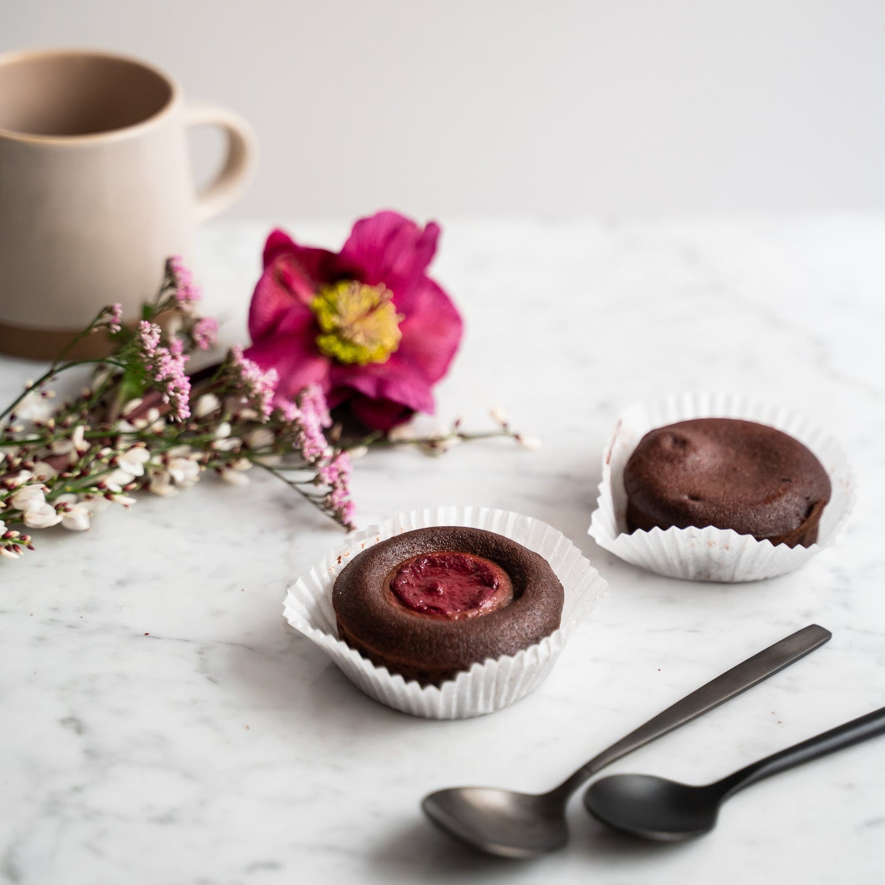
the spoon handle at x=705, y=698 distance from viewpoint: 15 inches
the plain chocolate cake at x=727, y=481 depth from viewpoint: 17 inches
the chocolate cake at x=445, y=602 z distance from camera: 16 inches
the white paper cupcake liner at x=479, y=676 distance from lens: 15 inches
